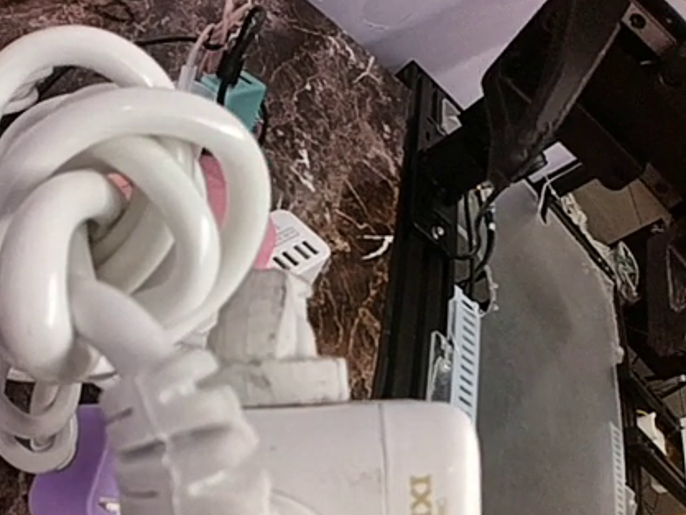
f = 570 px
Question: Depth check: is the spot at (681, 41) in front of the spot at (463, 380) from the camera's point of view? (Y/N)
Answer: Y

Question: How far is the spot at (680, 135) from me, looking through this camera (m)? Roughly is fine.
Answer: roughly 0.18 m

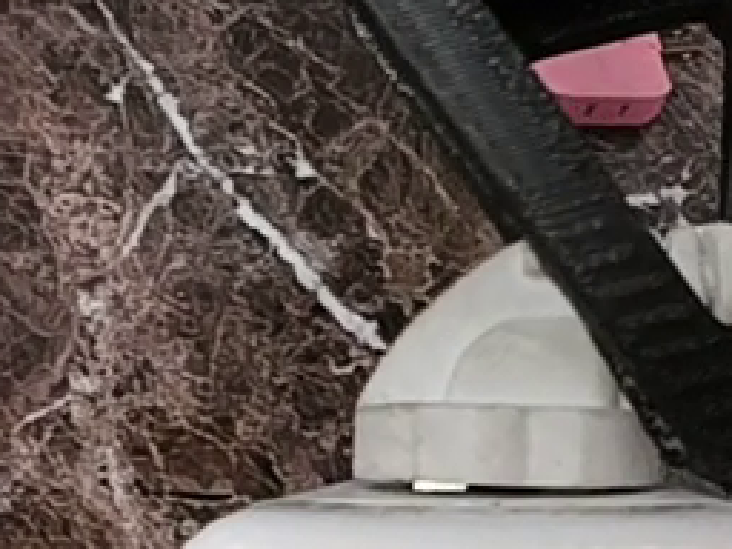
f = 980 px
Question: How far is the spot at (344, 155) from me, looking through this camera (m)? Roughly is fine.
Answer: roughly 0.32 m

